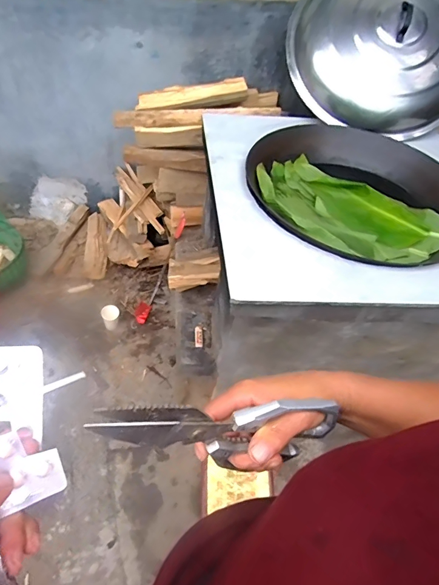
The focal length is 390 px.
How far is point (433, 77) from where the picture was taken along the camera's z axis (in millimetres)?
1311

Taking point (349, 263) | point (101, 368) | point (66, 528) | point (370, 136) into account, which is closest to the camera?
point (349, 263)

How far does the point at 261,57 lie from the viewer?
5.020 ft

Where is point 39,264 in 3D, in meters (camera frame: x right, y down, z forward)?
(-0.808, -0.120, 1.675)

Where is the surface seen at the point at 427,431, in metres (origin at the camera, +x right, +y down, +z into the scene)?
(0.121, 0.083, 0.245)

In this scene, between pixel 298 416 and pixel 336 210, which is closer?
pixel 298 416

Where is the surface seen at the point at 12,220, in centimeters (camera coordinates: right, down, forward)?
(-100.1, -34.4, 180.2)

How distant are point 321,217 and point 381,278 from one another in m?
0.277

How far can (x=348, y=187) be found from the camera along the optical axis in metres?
1.227

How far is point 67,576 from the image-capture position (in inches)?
40.83

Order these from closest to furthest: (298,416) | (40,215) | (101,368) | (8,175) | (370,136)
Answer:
(298,416) < (370,136) < (101,368) < (8,175) < (40,215)

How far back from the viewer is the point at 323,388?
36.5 cm

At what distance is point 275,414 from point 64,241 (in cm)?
163.6

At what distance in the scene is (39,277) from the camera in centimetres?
167.5

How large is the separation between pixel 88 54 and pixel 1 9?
29.4cm

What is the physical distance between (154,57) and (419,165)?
3.177 ft

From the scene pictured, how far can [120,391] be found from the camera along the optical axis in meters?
1.403

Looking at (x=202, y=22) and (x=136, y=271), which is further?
(x=136, y=271)

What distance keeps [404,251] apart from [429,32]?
690 mm

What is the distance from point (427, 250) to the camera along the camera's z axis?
1.081 meters

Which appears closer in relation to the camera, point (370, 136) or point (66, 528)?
point (66, 528)

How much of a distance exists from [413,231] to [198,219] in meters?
0.755

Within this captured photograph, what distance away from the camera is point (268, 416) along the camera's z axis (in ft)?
1.018
